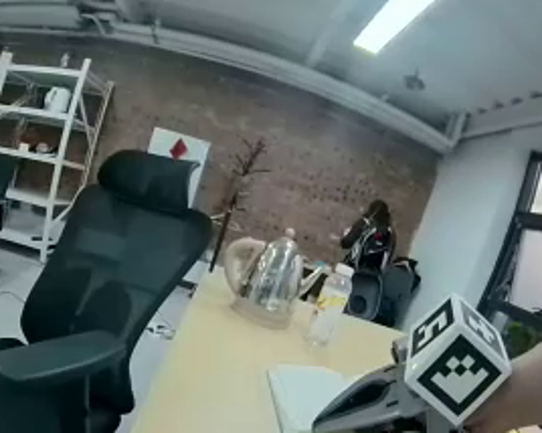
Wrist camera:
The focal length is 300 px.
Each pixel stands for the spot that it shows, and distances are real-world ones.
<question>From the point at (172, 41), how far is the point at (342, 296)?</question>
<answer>distance from the point at (172, 41) to the point at (342, 296) is roughly 3.34 metres</answer>
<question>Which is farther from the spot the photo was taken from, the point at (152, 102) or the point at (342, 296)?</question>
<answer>Between the point at (152, 102) and the point at (342, 296), the one lying at greater depth is the point at (152, 102).</answer>
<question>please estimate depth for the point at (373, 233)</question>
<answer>Seen from the camera, the point at (373, 233) lies at a depth of 2.65 metres.</answer>
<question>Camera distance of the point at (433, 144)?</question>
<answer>The distance between the lens and the point at (433, 144) is 3.57 metres.</answer>
